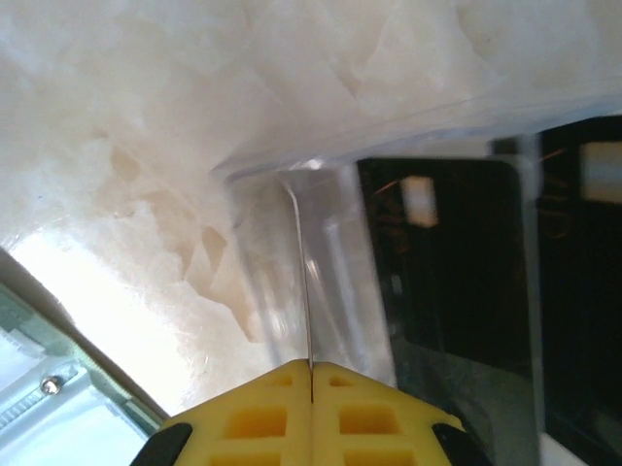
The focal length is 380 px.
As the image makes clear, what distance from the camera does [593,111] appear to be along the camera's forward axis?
0.476 ft

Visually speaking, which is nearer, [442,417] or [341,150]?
[442,417]

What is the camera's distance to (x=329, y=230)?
5.38 inches

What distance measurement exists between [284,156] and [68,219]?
0.071 metres

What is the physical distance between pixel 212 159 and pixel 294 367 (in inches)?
2.82

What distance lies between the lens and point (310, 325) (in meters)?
0.144

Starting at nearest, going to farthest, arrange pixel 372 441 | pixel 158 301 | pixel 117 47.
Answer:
pixel 372 441, pixel 117 47, pixel 158 301

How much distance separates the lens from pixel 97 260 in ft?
0.407

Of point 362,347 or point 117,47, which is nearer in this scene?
point 117,47

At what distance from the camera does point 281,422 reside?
0.070 m

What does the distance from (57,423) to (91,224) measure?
7.6 centimetres

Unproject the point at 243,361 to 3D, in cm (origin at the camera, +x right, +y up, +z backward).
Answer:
(-2.6, -4.7, -14.4)

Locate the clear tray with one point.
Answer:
(261,252)

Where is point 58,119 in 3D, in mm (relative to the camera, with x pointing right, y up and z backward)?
(-74, 35, -111)

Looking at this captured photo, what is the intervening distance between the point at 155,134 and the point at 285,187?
4.4 cm

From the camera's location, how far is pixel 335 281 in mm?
142

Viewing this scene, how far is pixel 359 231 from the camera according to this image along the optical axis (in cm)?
13.9

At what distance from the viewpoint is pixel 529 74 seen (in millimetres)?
136
